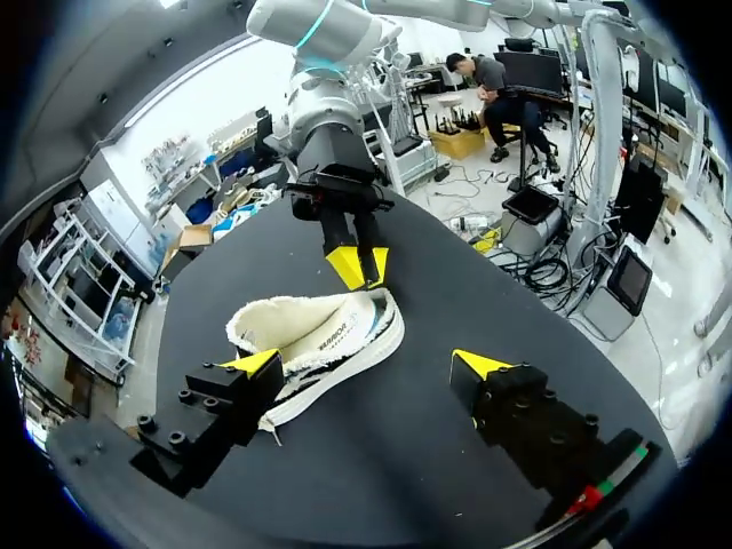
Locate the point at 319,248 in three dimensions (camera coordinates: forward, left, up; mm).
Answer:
(440, 90, 37)

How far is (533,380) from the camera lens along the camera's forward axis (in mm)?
61

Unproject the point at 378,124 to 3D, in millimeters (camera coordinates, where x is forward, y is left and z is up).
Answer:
(1238, -55, 847)

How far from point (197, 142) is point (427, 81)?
155.53 inches

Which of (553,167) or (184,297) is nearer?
(184,297)

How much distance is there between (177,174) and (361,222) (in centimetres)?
492.3

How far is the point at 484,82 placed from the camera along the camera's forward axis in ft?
4.569

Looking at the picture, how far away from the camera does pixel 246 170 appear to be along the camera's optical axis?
4.220ft

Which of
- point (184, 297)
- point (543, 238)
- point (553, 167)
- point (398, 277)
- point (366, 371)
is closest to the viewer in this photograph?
point (366, 371)

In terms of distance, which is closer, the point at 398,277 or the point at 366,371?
the point at 366,371

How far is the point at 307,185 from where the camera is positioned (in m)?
0.213

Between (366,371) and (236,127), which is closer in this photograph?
(366,371)

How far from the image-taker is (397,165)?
65.65 inches

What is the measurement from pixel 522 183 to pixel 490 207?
33.8 cm

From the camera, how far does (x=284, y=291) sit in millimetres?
397

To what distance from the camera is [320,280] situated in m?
0.385

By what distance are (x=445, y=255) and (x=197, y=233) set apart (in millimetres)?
1523

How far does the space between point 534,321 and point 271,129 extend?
3.864 metres

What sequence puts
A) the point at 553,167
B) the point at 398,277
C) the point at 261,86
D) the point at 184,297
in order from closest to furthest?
the point at 398,277 < the point at 184,297 < the point at 553,167 < the point at 261,86

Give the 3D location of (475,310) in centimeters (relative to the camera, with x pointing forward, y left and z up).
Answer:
(26.9, -12.8, -5.0)

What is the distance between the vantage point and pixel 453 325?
0.267 m

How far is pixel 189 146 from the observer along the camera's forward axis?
3093 mm

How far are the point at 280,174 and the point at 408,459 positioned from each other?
5.261 ft
